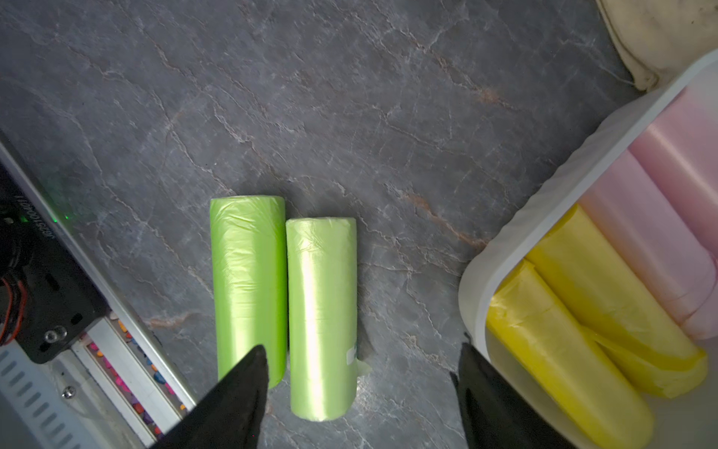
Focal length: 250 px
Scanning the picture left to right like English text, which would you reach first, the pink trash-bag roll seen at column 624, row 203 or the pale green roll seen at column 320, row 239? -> The pale green roll.
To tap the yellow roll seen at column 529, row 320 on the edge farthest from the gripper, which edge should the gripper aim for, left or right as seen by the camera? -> Right.
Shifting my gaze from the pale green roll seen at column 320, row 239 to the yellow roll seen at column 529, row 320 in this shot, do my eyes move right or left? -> Right.
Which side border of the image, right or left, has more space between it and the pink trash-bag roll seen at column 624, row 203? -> Left.
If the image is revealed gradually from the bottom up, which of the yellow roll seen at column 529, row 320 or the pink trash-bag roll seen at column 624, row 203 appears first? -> The yellow roll.
